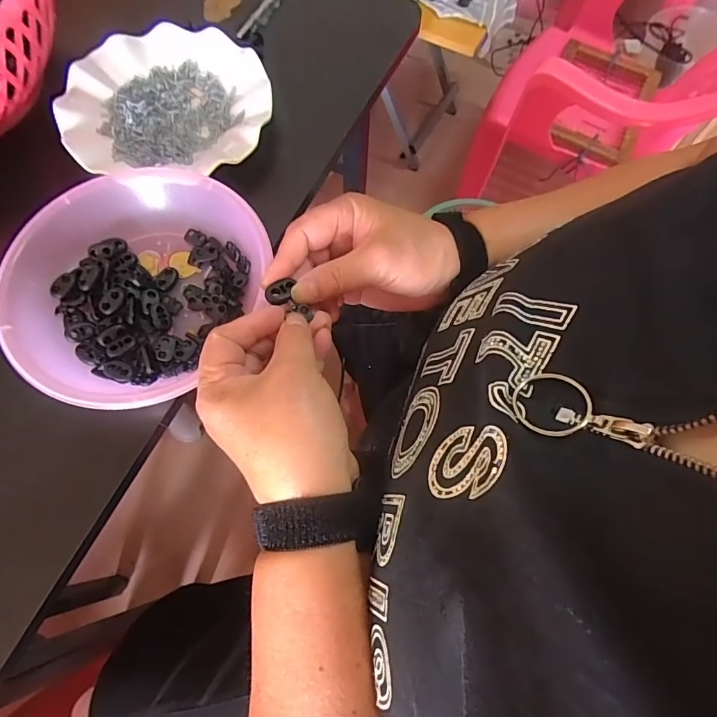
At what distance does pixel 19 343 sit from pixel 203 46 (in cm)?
32.1

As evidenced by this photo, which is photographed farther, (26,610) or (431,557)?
(26,610)

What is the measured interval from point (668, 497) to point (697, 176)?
15.0 cm

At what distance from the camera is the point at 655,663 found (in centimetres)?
10.9

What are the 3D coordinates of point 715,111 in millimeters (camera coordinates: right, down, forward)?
(545, -378, 684)

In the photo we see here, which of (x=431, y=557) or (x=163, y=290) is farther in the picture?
(x=163, y=290)

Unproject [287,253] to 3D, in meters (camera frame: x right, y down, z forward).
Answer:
(-0.044, -0.065, 0.278)

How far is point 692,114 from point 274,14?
663 mm

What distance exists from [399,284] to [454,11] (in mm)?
796

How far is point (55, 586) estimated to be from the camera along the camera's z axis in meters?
0.289

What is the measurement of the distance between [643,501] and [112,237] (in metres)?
0.394

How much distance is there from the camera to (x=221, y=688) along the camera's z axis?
400 millimetres

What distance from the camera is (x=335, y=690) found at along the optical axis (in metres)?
0.181

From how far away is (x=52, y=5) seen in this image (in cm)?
36.2

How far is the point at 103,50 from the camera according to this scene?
1.358 ft

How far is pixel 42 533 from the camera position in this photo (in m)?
0.304

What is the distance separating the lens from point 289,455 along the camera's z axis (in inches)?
8.19

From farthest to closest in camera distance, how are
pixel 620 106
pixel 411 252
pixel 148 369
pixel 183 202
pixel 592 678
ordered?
pixel 620 106
pixel 183 202
pixel 148 369
pixel 411 252
pixel 592 678

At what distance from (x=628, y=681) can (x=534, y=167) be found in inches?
42.80

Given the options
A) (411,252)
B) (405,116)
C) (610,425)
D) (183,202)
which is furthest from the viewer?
(405,116)

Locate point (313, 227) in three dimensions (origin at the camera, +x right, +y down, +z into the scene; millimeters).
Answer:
(-28, -82, 281)

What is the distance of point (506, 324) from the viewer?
20.7 cm

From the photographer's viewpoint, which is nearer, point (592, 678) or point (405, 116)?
point (592, 678)
